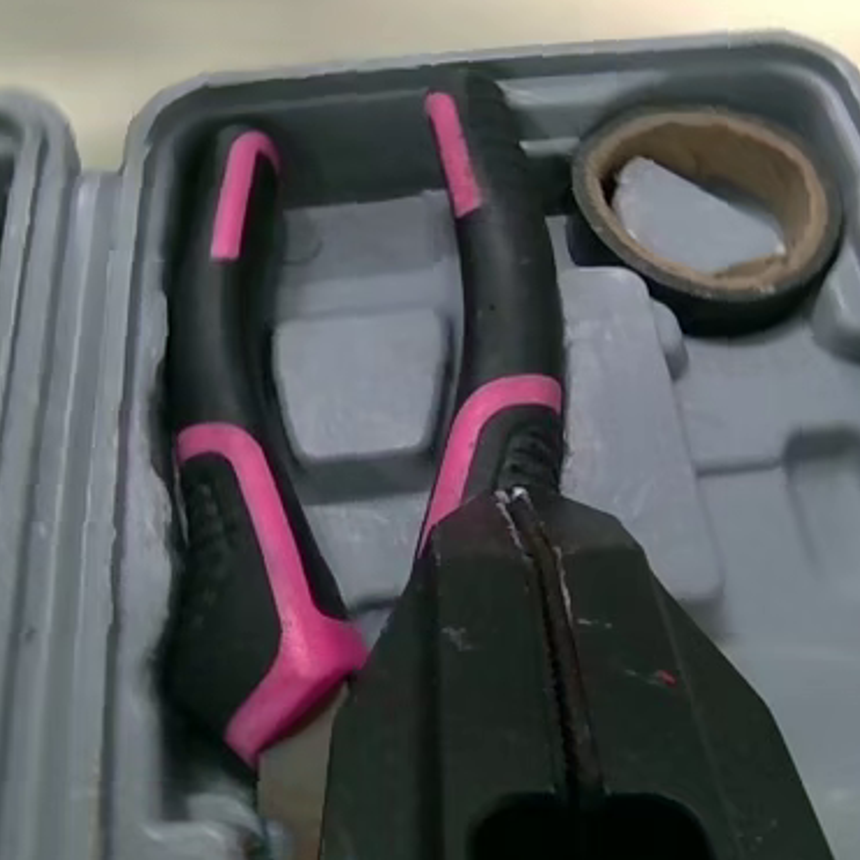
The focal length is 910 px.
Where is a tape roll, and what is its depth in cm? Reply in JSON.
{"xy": [701, 144], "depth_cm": 14.8}
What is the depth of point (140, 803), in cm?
10.0
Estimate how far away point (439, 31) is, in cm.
17.8
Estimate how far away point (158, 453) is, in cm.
12.1
